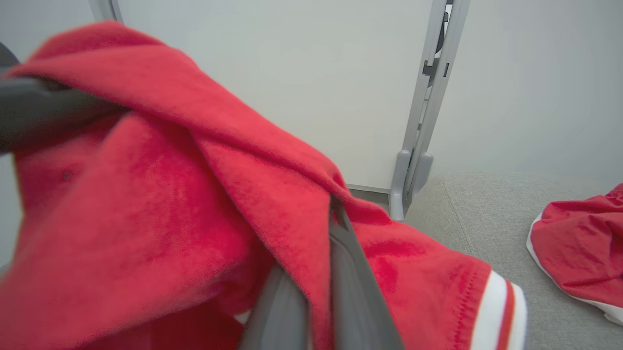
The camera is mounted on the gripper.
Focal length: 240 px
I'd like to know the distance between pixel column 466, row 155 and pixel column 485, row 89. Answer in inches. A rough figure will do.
8 in
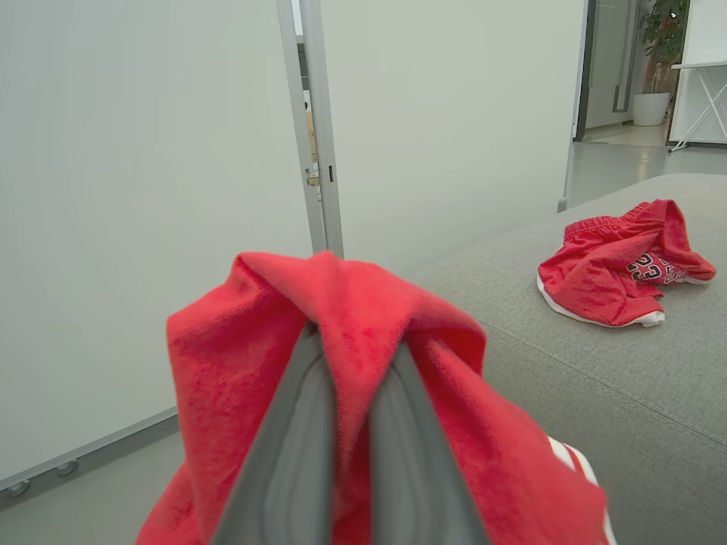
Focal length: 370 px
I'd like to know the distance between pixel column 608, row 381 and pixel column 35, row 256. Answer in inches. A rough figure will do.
31 in
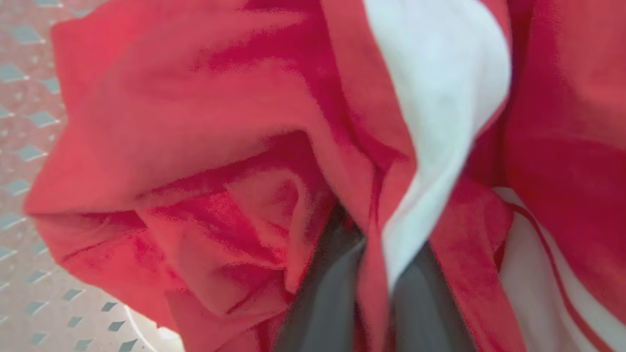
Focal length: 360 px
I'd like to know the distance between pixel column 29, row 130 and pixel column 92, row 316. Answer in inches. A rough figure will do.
3 in
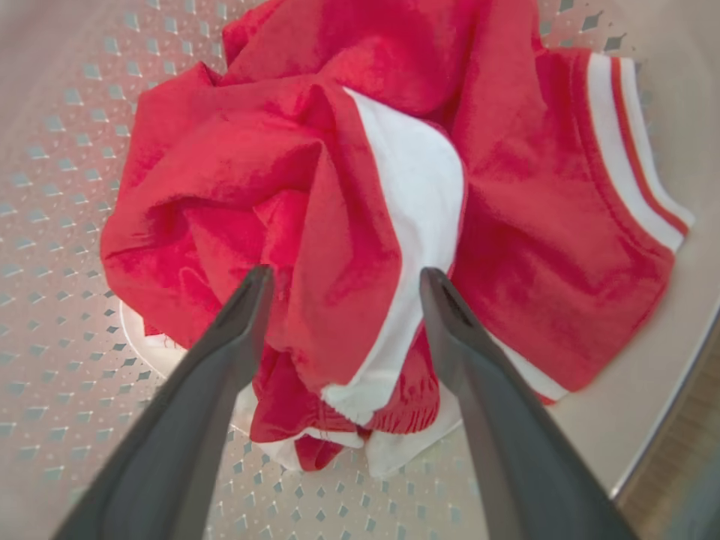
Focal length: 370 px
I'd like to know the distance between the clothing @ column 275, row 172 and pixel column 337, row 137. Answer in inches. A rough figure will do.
1 in
